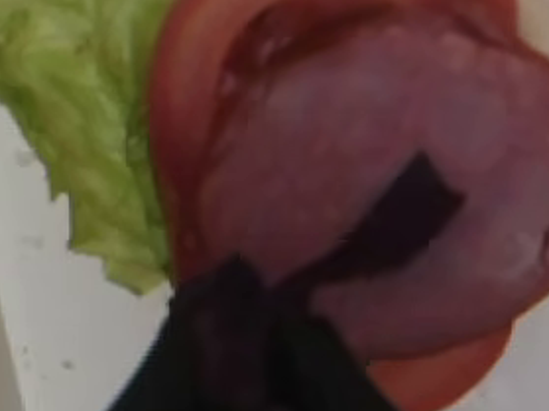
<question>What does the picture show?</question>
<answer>A dark gripper is over a round pink slice that looks like ham, lying on red tomato-like slices beside green lettuce on a white surface.</answer>
<question>camera to the meat patty @ (x=477, y=158) distance pls
(in millimetres)</question>
<answer>149</answer>
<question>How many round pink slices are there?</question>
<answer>There is one round pink slice.</answer>
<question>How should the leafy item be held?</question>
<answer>Gently, by its free edge.</answer>
